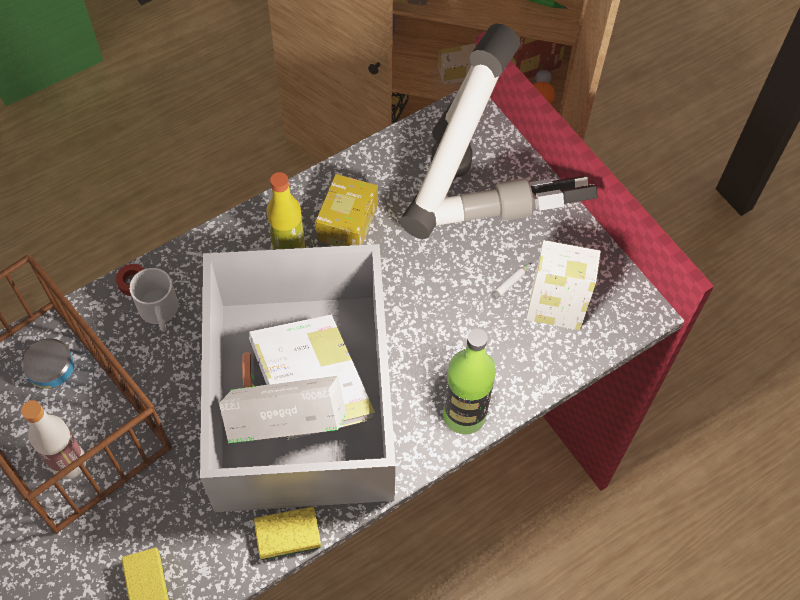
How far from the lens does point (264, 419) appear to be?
1.773 meters

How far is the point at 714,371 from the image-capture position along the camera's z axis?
9.963 ft

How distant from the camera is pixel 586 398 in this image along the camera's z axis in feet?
8.682

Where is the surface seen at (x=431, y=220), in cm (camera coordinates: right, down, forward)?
(5.6, -14.1, 200.3)

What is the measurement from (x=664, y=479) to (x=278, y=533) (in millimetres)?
1376

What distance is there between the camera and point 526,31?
2783 mm

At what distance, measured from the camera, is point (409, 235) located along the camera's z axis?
84.05 inches

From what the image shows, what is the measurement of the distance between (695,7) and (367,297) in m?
2.112

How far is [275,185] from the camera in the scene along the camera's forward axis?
1.907 meters

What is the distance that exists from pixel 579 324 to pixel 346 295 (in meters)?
0.424

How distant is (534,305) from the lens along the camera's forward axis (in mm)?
1998

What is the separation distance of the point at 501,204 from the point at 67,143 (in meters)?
1.817

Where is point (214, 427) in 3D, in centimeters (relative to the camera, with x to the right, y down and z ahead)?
(-30.2, 20.7, 183.0)

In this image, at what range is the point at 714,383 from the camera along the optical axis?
3.020 m

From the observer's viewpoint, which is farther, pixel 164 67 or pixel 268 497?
pixel 164 67

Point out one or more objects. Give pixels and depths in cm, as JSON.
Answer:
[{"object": "box", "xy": [283, 409], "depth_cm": 176.4}, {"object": "marker", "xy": [510, 282], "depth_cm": 207.2}]

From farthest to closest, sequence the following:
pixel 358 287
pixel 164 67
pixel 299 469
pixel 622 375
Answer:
pixel 164 67, pixel 622 375, pixel 358 287, pixel 299 469

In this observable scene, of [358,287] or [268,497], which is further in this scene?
[358,287]
